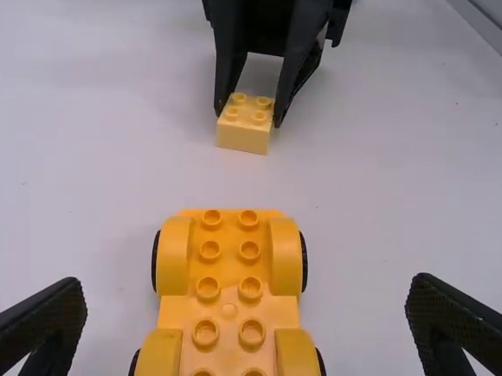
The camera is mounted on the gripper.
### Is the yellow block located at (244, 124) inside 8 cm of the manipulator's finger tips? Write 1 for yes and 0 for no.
0

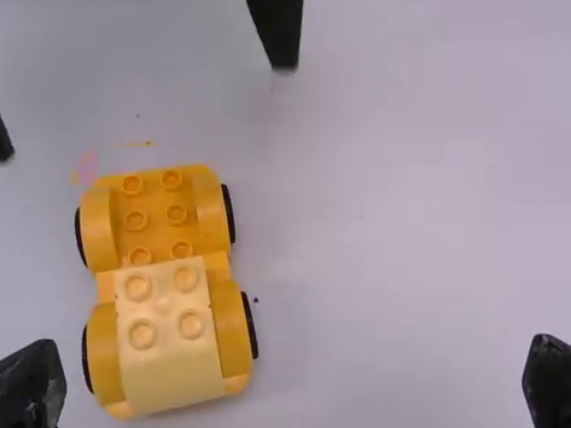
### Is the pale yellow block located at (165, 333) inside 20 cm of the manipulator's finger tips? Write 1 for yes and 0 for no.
1

